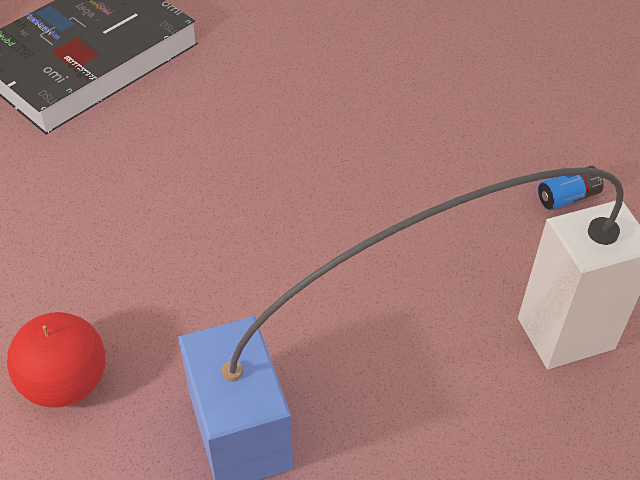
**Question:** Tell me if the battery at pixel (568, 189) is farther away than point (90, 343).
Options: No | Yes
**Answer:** Yes

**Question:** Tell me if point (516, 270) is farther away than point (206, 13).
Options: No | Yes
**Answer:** No

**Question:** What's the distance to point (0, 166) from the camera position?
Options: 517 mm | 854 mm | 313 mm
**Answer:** 854 mm

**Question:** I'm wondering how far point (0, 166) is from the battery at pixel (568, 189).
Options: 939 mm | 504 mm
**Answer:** 504 mm

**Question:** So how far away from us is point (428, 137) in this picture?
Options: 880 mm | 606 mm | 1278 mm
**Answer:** 880 mm

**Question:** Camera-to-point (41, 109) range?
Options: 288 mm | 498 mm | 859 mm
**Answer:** 859 mm

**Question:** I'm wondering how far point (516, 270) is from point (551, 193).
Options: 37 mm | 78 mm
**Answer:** 78 mm

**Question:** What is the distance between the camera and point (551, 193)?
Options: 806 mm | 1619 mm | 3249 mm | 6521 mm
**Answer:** 806 mm

